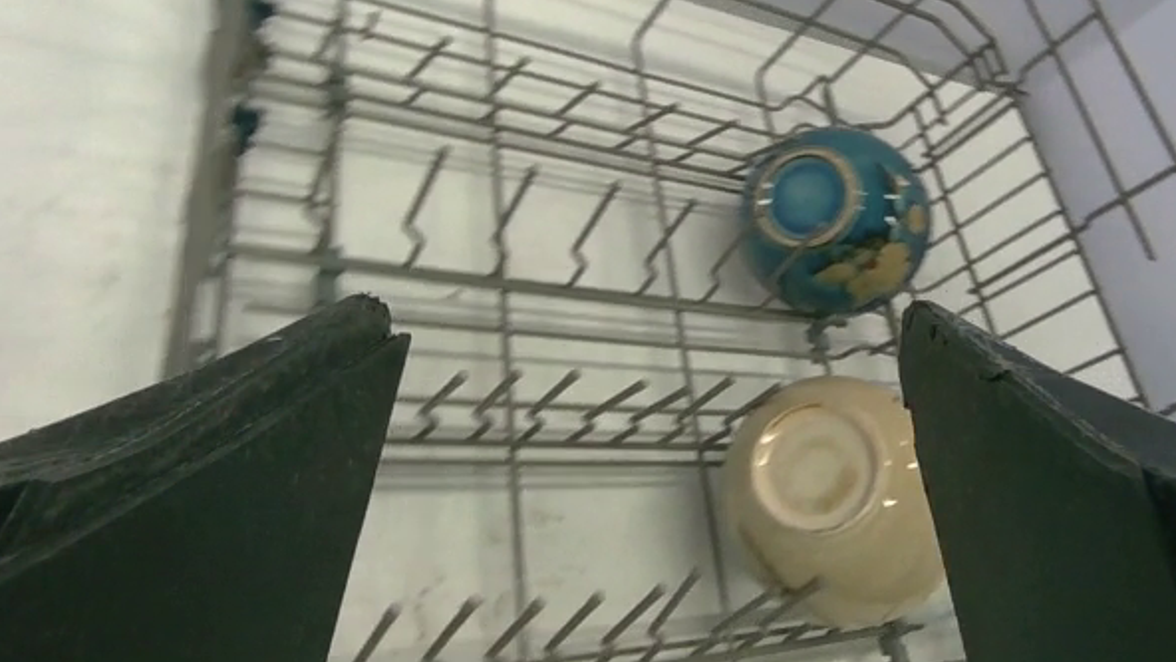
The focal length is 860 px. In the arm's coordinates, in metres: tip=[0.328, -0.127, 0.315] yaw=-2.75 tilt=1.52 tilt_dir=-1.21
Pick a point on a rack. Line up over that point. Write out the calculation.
Rack: at (503, 332)
Where the gripper would land: (276, 614)
Offset right in the picture ≈ 0.079 m
Offset up in the picture ≈ 0.152 m
Picture right, in the arm's axes = (cos(yaw), sin(yaw)) = (cos(-2.75), sin(-2.75)) = (-0.924, -0.382)
Picture up, in the arm's axes = (-sin(yaw), cos(yaw)) = (0.382, -0.924)
Move = offset right × picture right + offset up × picture up = 0.079 × (-0.924, -0.382) + 0.152 × (0.382, -0.924) = (-0.015, -0.171) m
Goal = tip + move = (0.328, -0.127) + (-0.015, -0.171) = (0.313, -0.298) m
Length of the move = √((-0.015)² + (-0.171)²) = 0.172 m
Lined up before moving (within 0.02 m)? 0.172 ≥ 0.02, so no
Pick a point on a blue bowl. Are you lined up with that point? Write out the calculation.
Blue bowl: at (835, 217)
Where the gripper would land: (276, 614)
Offset right in the picture ≈ 0.223 m
Offset up in the picture ≈ 0.215 m
Picture right, in the arm's axes = (cos(yaw), sin(yaw)) = (cos(-2.75), sin(-2.75)) = (-0.924, -0.382)
Picture up, in the arm's axes = (-sin(yaw), cos(yaw)) = (0.382, -0.924)
Move = offset right × picture right + offset up × picture up = 0.223 × (-0.924, -0.382) + 0.215 × (0.382, -0.924) = (-0.124, -0.284) m
Goal = tip + move = (0.328, -0.127) + (-0.124, -0.284) = (0.204, -0.411) m
Length of the move = √((-0.124)² + (-0.284)²) = 0.310 m
Lined up (within 0.02 m)? 0.310 ≥ 0.02, so no
